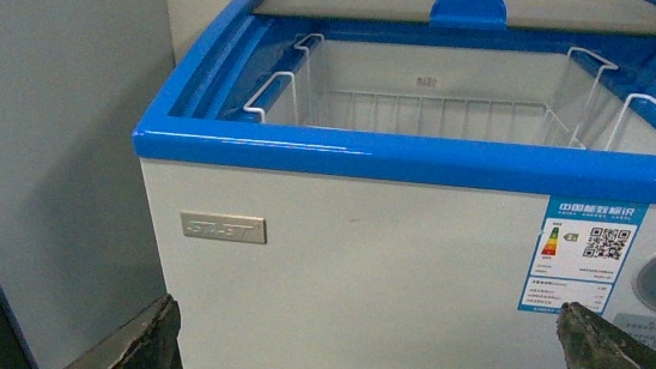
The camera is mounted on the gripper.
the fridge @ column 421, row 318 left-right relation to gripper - right
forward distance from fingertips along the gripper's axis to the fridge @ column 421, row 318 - 23 centimeters
